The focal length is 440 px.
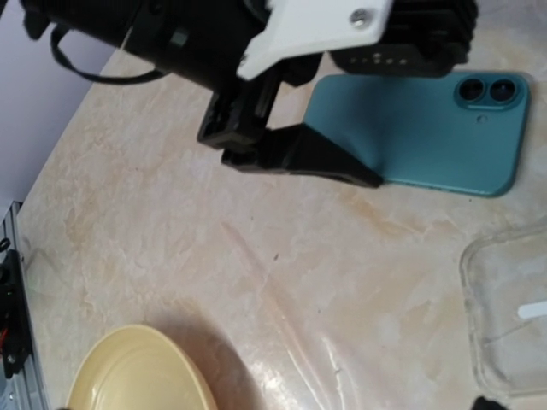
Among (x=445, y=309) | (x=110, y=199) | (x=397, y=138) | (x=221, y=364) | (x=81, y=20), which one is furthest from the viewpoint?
(x=110, y=199)

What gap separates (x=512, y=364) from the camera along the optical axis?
0.586 feet

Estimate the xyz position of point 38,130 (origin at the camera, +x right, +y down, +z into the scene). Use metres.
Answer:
(-0.373, -0.122, 0.652)

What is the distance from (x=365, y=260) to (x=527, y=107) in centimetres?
12.3

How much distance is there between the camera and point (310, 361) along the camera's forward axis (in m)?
0.247

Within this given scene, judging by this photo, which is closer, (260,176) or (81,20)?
(81,20)

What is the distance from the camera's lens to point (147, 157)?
17.21 inches

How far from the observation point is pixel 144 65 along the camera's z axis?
20.33 inches

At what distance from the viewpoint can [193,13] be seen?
178mm

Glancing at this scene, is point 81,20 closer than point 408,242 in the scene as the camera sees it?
Yes

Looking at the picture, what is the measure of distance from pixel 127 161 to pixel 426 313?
35.7cm

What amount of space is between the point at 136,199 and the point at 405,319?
0.297m

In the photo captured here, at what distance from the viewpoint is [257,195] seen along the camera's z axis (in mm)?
318

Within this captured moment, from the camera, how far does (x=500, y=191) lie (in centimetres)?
20.4

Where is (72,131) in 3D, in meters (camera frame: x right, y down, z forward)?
(-0.290, -0.108, 0.604)

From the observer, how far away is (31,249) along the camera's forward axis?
576 millimetres

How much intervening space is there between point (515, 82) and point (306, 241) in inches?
6.10

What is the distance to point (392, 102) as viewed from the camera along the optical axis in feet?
0.855

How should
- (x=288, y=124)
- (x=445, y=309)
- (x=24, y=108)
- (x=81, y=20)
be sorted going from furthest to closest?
(x=24, y=108), (x=288, y=124), (x=445, y=309), (x=81, y=20)

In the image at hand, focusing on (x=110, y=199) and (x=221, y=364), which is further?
(x=110, y=199)

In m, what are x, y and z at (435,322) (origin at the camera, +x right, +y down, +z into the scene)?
(0.084, 0.059, 0.209)

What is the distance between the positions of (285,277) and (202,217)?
103 mm

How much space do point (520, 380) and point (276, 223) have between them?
0.178m
